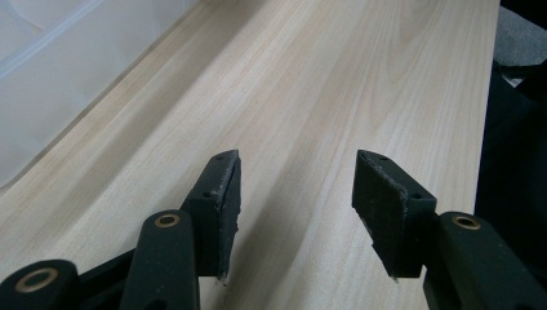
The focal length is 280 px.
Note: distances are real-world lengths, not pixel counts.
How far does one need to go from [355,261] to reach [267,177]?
0.057 meters

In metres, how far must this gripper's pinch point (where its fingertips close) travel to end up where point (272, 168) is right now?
0.029

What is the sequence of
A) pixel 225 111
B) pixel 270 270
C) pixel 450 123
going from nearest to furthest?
pixel 270 270 < pixel 225 111 < pixel 450 123

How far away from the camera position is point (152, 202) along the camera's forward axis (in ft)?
0.401

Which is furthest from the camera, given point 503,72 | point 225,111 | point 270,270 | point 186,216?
point 503,72

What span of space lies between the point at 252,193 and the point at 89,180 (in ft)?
0.233

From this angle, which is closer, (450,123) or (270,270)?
(270,270)

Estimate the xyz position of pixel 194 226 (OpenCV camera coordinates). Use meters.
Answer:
(-0.020, 0.018, 0.071)

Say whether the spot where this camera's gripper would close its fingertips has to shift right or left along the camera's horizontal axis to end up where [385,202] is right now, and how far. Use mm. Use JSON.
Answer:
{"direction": "right", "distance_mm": 22}

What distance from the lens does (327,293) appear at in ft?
0.402

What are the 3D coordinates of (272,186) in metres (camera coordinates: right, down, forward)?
(0.000, 0.015, 0.137)

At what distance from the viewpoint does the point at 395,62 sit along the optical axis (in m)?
0.188

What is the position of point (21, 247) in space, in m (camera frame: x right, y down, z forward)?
(-0.096, 0.035, 0.106)

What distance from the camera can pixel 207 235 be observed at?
2.79 inches

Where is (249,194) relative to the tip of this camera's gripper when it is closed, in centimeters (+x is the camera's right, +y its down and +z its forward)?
(-2.1, 1.1, 1.9)

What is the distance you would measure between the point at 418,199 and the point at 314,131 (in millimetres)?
89

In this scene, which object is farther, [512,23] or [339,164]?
[512,23]

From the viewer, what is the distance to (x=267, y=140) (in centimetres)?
14.6

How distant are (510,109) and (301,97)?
26.3 centimetres

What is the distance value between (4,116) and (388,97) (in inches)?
7.14

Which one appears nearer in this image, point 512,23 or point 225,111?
point 225,111

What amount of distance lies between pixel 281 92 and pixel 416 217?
0.354ft

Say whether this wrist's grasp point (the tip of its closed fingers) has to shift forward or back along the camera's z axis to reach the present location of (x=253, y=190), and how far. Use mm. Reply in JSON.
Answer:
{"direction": "forward", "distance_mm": 20}

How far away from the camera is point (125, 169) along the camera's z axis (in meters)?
0.125

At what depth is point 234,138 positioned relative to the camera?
142 mm

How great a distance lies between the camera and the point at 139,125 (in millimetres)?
134

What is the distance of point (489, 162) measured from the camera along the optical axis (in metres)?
0.260
